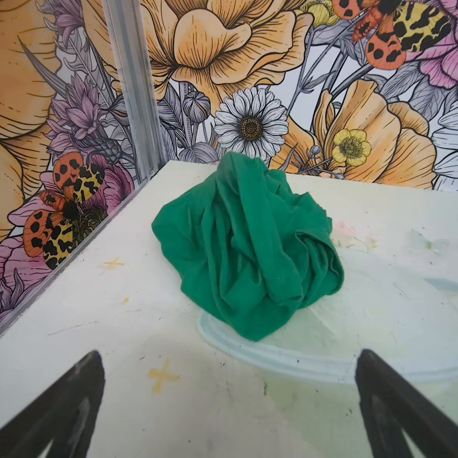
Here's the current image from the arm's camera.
**Question:** how much distance between gripper fingers and the cloth near (x=246, y=245)
In m, please. A rough figure will do.
**Answer:** 0.12 meters

